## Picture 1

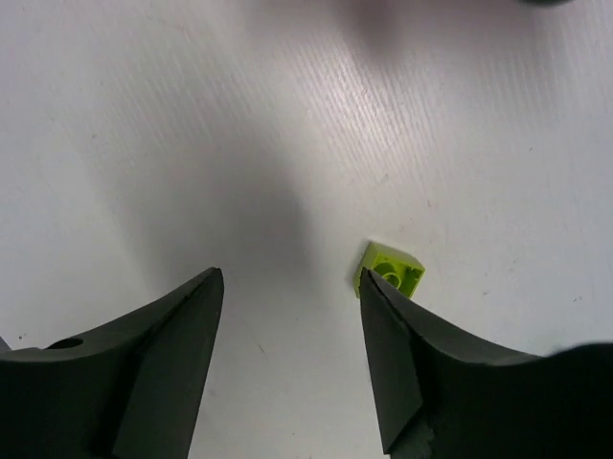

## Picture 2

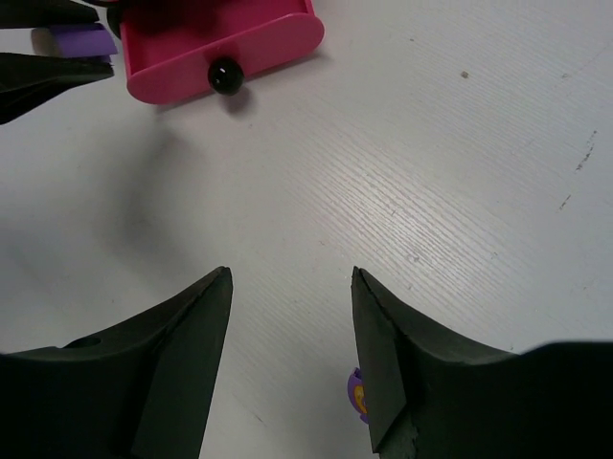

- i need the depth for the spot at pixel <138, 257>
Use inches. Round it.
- Approximately 14 in.
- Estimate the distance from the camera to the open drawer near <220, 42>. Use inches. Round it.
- Approximately 12 in.
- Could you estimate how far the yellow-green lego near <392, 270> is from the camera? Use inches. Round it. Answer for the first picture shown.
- Approximately 9 in.
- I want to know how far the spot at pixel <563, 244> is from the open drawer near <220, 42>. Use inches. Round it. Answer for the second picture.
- Approximately 12 in.
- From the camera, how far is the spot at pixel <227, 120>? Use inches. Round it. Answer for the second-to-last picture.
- Approximately 8 in.
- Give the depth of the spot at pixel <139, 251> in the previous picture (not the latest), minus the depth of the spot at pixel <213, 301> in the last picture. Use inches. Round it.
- 5 in.
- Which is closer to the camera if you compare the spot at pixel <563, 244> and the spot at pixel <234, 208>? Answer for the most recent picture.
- The spot at pixel <563, 244>.
